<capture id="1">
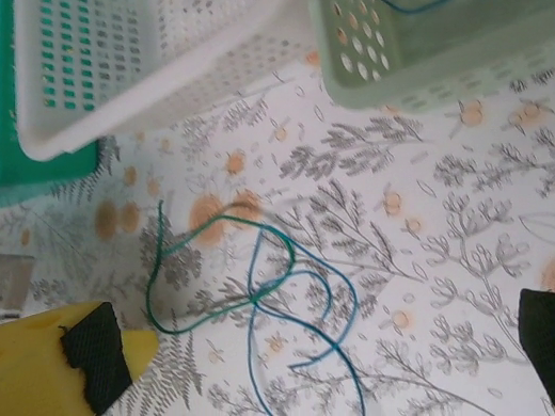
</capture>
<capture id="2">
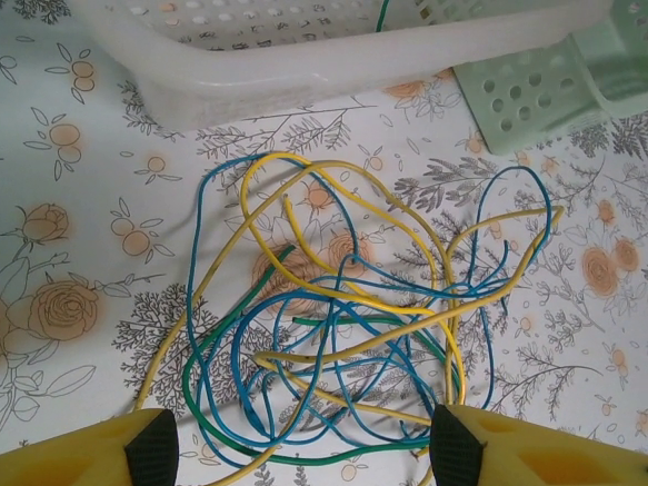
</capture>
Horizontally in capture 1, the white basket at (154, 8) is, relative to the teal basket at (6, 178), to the right.
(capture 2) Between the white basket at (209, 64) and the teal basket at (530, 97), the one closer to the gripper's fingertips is the white basket.
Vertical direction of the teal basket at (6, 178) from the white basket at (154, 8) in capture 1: down
